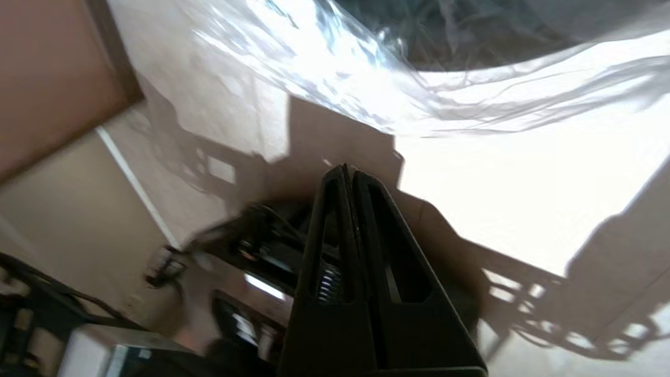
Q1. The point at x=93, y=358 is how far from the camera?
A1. 42.4 cm

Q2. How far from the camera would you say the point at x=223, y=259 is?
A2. 49.4 cm

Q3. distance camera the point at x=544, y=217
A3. 51.9 cm

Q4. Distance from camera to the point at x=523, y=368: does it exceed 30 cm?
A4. yes

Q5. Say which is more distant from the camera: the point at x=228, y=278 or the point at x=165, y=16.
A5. the point at x=165, y=16

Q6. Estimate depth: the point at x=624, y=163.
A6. 43.1 cm

